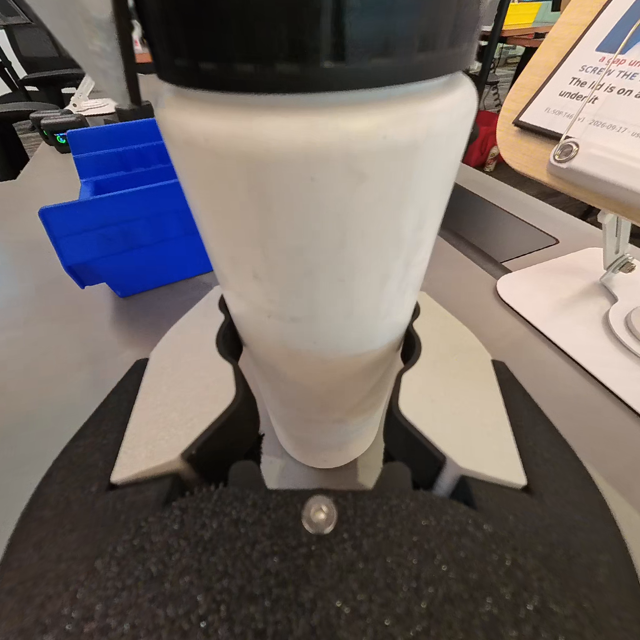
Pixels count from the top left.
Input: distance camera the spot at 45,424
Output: Roughly 20.5 centimeters from the viewpoint.
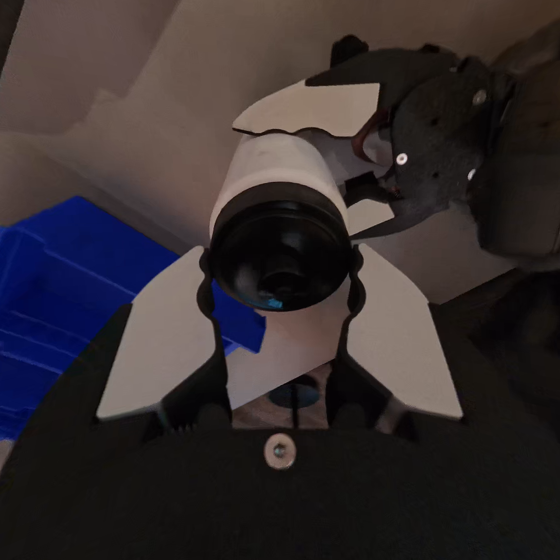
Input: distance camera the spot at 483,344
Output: Roughly 37.9 centimeters from the viewpoint.
